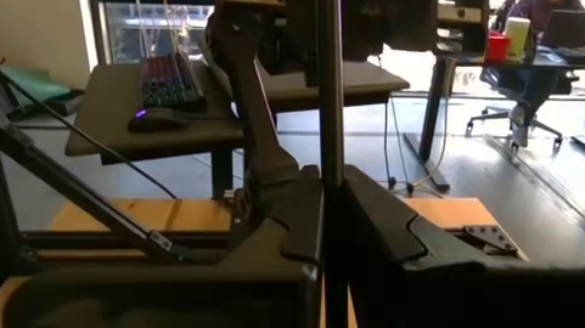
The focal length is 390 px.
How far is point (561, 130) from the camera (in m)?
3.123
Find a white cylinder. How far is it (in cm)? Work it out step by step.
Position in the image: (517, 24)
Edge pixels: (512, 60), (518, 18)
Size in pixels = √((518 − 512)² + (60 − 18)²) = 42 px
Actual size ≈ 22.3 cm
Depth = focal length × actual size / size in pixels = 390 × 22.3 / 42 = 207.1 cm
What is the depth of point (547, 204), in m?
2.255
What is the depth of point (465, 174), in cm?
255.0
